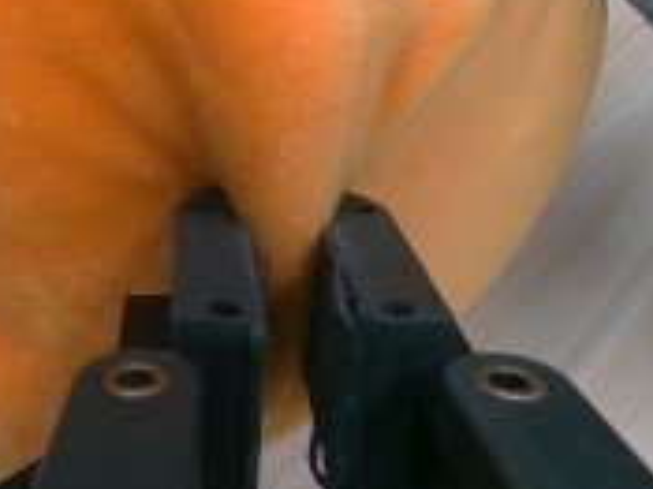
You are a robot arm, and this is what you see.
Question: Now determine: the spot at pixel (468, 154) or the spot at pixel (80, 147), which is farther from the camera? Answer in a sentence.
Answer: The spot at pixel (468, 154) is deeper.

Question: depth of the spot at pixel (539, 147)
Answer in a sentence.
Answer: I'd estimate 13.5 cm.

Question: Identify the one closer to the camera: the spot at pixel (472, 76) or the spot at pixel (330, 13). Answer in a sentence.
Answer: Pretty sure it's the spot at pixel (330, 13).

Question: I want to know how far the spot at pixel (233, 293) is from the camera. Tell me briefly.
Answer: About 8.1 cm from the camera.

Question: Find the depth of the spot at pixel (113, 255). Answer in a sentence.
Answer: It's about 10.1 cm away.

